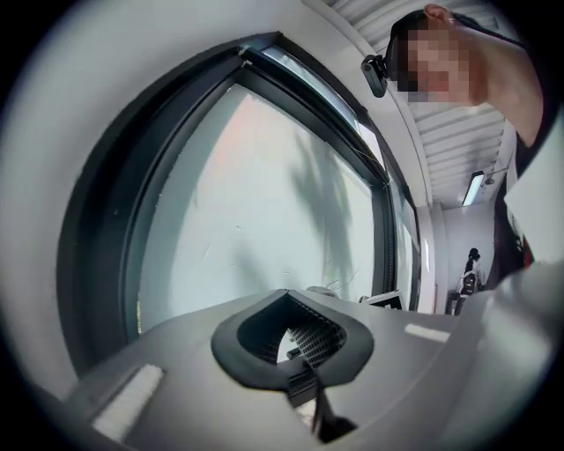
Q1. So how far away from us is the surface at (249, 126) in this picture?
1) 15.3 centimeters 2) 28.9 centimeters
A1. 2)

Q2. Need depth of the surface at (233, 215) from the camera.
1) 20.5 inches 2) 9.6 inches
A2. 2)

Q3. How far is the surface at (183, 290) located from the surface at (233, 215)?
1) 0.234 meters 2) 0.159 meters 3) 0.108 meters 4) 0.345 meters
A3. 2)

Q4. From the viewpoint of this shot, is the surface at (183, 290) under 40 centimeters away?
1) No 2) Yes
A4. 2)

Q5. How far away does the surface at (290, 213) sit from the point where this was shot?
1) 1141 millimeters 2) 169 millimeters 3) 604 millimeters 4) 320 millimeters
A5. 4)

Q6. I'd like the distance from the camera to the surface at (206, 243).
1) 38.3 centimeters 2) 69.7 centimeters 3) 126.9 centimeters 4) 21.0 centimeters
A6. 4)

